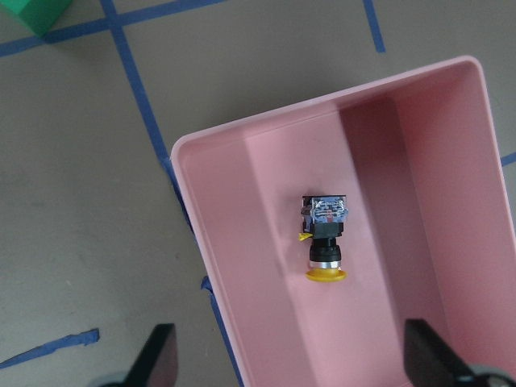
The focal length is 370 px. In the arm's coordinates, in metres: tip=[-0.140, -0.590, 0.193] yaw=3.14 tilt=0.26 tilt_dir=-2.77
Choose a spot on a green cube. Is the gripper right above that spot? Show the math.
Green cube: pixel (38, 15)
Spot straight below the gripper: (226, 257)
Error right in the image ≈ -0.139 m
Error up in the image ≈ 0.192 m
Image right, in the arm's axes = (cos(yaw), sin(yaw)) = (cos(3.14), sin(3.14)) = (-1.000, 0.002)
Image up, in the arm's axes = (-sin(yaw), cos(yaw)) = (-0.002, -1.000)
Move = error right × image right + error up × image up = -0.139 × (-1.000, 0.002) + 0.192 × (-0.002, -1.000) = (0.139, -0.192) m
New position = tip + move = (-0.140, -0.590) + (0.139, -0.192) = (-0.001, -0.782) m
Distance to move = √(0.139² + (-0.192)²) = 0.237 m
Lined up (within 0.02 m)? 0.237 ≥ 0.02, so no
